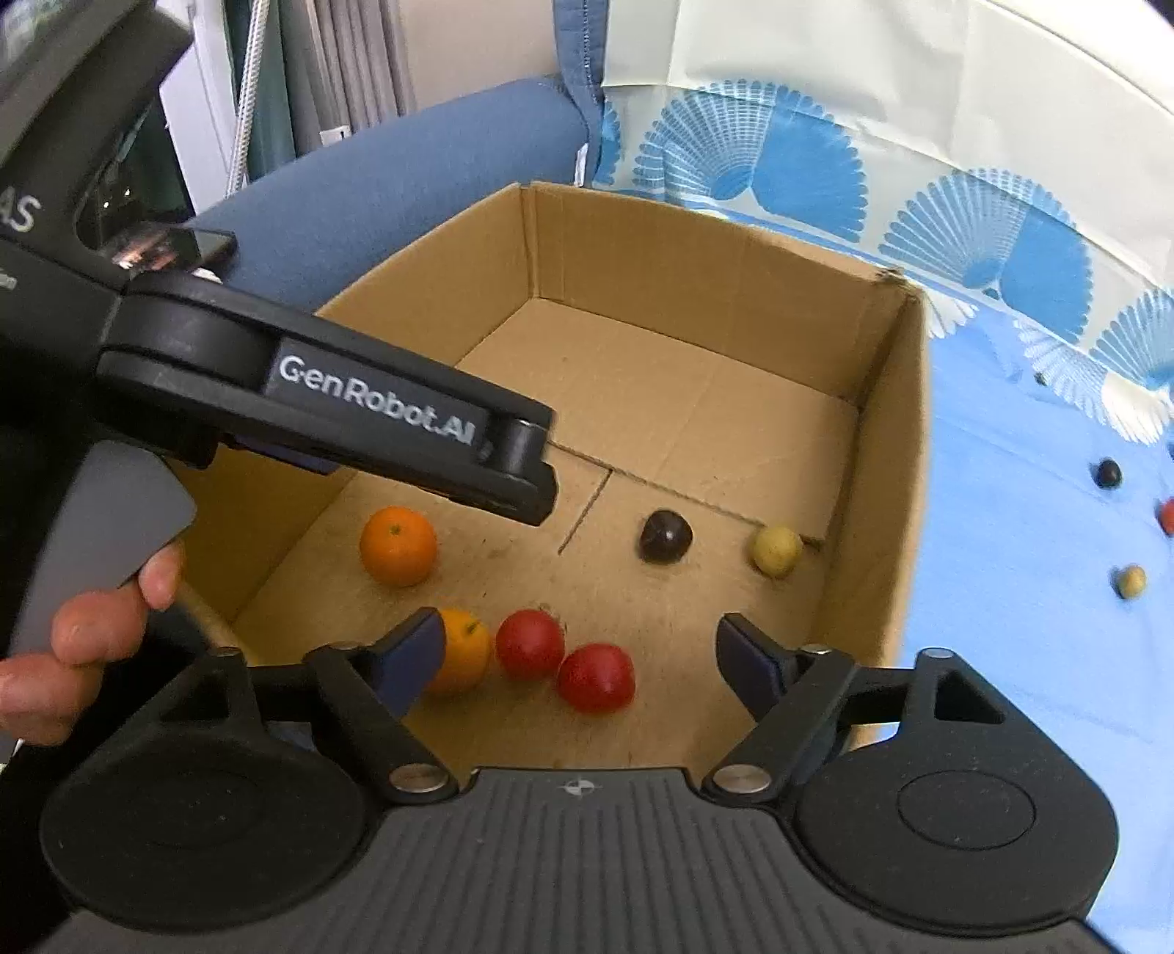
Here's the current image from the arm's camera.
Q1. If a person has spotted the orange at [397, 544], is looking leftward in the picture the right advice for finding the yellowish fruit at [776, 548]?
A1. no

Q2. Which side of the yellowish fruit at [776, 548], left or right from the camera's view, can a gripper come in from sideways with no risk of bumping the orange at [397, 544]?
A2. right

